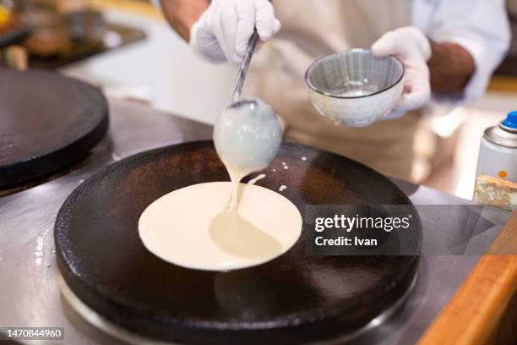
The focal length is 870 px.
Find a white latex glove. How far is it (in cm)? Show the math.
Position in the image: (412, 64)
Opposite edges: (402, 28), (416, 108)
Size in pixels = sqrt((416 - 402)^2 + (108 - 28)^2) = 81 px
True size ≈ 10.9 cm
Distance from the camera = focal length * true size / size in pixels = 870 * 10.9 / 81 = 117.1 cm
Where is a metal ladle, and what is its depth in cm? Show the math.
Position in the image: (247, 127)
Opposite edges: (247, 172), (253, 34)
Size in pixels = sqrt((253 - 247)^2 + (172 - 34)^2) = 138 px
True size ≈ 15.8 cm
Distance from the camera = focal length * true size / size in pixels = 870 * 15.8 / 138 = 99.6 cm
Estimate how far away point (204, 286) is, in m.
0.905
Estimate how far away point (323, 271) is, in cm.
92.6
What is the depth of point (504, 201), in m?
1.052
